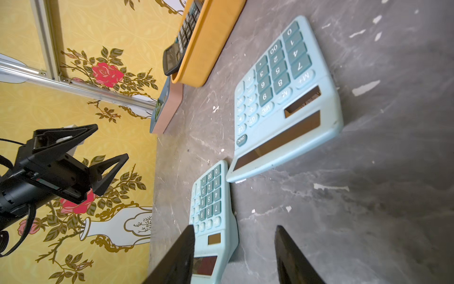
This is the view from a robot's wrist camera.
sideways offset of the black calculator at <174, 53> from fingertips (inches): left 5
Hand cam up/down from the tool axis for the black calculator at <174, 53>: up
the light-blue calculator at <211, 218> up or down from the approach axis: down
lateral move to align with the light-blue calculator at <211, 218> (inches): left 1
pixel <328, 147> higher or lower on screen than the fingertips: higher
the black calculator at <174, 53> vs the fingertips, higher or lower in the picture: higher
